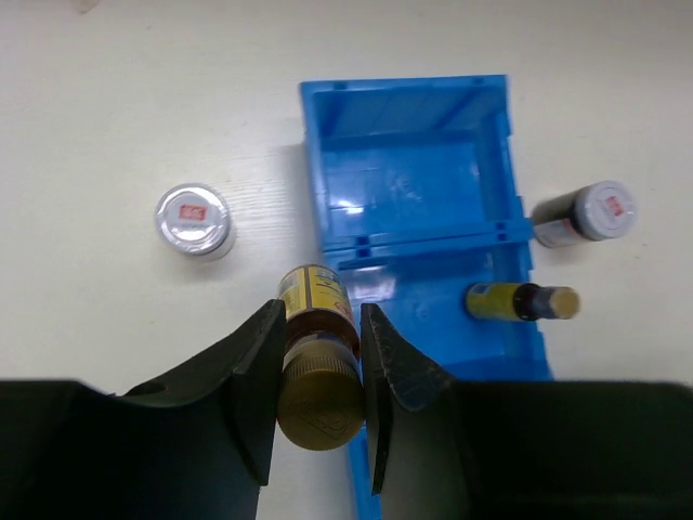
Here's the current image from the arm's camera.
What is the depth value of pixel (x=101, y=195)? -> approx. 44.1 cm
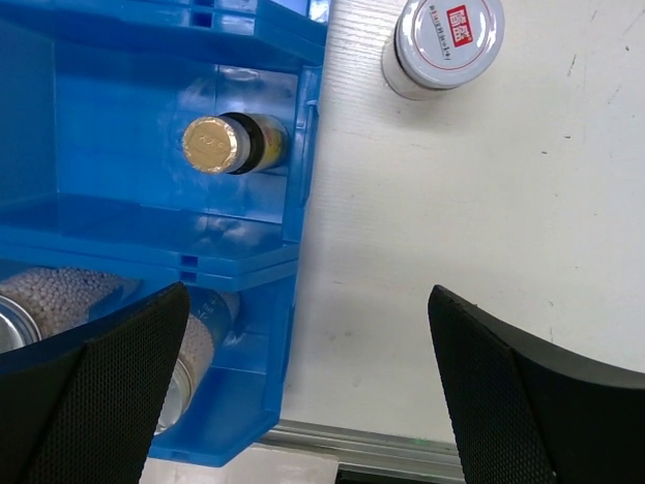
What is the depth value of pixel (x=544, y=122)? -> approx. 33.3 cm
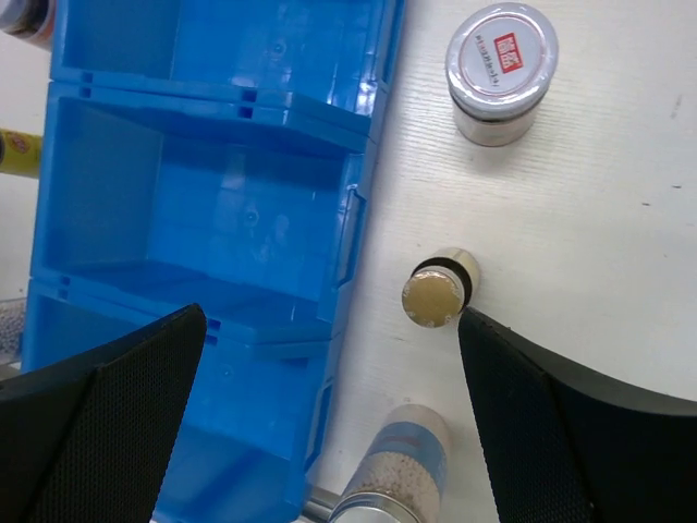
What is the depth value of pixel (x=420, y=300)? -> approx. 20.3 cm
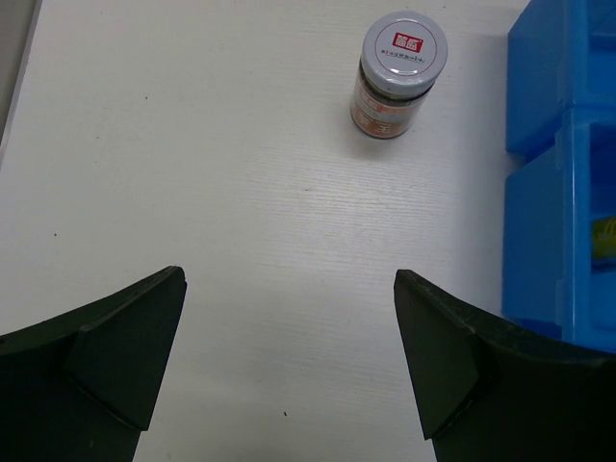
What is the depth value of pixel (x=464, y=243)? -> approx. 34.2 cm
